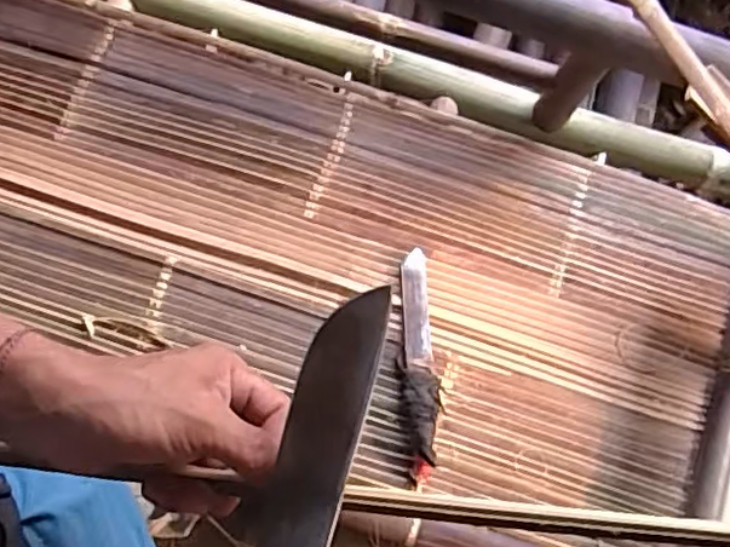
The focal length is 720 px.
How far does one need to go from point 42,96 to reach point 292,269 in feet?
1.515

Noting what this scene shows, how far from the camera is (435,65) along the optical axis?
109.3cm

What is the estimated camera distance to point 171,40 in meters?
1.094

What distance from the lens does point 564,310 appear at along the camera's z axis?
1.029m

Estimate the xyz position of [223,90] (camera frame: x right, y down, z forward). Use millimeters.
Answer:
(-214, -276, 1081)

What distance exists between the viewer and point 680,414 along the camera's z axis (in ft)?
3.302

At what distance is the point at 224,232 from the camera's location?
3.375ft

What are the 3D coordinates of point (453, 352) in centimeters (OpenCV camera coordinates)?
(12.4, 11.1, 100.5)

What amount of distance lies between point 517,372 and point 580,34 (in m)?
0.452

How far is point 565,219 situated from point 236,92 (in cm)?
52.7

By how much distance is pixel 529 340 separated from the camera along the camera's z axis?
3.341 ft

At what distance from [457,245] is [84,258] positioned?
53.2 cm

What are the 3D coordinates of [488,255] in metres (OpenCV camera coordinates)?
(0.179, -0.025, 1.039)

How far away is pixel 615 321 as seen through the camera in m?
1.030

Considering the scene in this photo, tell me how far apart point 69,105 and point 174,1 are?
0.227 metres

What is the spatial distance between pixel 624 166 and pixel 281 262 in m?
0.542

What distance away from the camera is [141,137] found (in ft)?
3.478

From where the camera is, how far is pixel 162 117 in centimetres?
107.0
